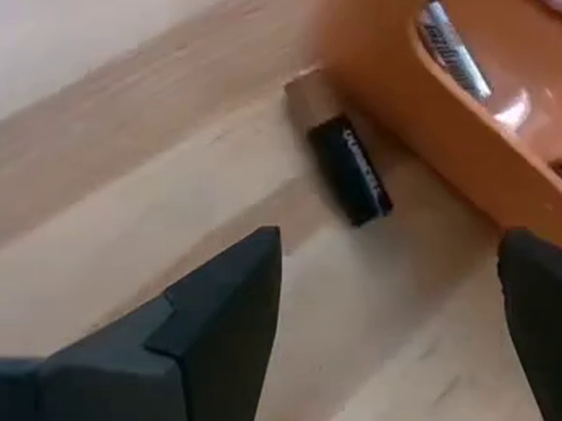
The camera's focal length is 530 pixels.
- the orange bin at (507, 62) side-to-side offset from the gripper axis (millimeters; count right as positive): 52
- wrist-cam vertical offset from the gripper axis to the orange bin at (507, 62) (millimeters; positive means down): -22
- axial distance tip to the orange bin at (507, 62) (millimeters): 111
